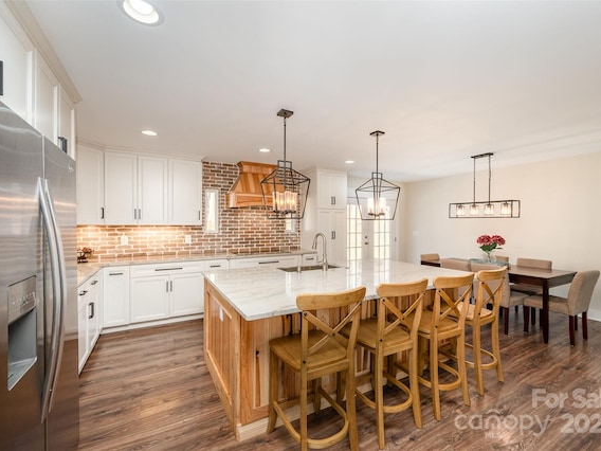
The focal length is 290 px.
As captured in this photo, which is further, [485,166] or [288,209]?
[485,166]

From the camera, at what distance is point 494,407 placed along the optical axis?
2.19 m

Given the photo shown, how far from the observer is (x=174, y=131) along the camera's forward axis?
3.26 metres

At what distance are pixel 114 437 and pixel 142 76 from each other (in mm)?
2482

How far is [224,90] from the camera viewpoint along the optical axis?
2261mm

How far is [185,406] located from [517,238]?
5616 mm

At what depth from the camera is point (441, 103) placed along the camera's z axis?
2461mm

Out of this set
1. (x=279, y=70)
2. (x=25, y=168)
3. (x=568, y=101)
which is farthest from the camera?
(x=568, y=101)

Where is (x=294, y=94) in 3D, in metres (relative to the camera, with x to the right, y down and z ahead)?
(-0.05, -1.06, 2.32)

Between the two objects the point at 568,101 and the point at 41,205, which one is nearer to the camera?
the point at 41,205

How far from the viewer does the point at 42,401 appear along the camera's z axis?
1.12 m

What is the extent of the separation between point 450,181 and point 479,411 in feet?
16.3

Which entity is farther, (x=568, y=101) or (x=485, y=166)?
(x=485, y=166)

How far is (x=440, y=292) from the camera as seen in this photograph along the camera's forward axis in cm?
203

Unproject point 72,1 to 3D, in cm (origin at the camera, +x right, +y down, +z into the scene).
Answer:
(-110, -108, 139)

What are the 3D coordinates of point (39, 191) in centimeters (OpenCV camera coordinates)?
(-101, -13, 112)

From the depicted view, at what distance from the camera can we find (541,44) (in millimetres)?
1660

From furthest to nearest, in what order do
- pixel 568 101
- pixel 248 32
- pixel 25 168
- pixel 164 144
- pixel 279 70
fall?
1. pixel 164 144
2. pixel 568 101
3. pixel 279 70
4. pixel 248 32
5. pixel 25 168

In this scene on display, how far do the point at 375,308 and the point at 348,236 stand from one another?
3.78 meters

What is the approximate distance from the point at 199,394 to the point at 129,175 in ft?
10.1

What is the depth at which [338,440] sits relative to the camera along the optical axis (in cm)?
170

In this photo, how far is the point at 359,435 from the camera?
193cm

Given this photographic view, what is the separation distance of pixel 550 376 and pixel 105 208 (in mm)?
5363
